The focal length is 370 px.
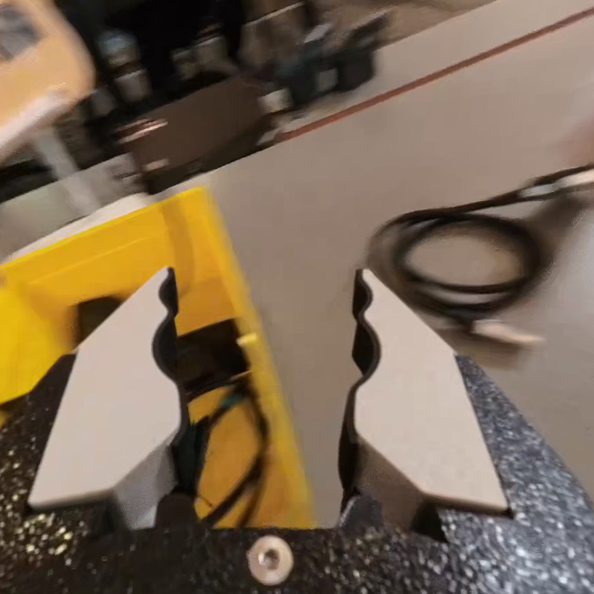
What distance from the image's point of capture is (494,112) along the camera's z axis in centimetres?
48.8

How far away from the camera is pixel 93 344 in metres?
0.089

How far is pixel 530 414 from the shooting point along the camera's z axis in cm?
25.9

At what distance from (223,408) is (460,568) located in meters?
0.248

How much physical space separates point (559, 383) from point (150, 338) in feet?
0.932

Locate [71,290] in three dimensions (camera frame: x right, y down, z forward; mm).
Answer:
(-230, -7, 352)

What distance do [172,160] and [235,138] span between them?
0.114 meters

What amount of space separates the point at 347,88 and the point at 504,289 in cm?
44.8

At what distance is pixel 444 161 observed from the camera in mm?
446

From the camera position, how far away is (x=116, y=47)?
2851 millimetres

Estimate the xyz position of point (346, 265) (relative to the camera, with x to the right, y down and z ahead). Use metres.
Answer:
(0.047, -0.032, 0.376)

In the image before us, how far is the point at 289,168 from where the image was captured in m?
0.504

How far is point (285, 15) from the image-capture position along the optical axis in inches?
131.55

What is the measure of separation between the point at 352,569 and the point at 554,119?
1.801ft

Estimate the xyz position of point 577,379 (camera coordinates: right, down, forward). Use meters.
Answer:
(0.190, 0.057, 0.268)

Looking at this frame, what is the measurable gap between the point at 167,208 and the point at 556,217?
1.178 ft

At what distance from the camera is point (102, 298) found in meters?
0.356

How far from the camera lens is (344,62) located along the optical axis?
0.569m
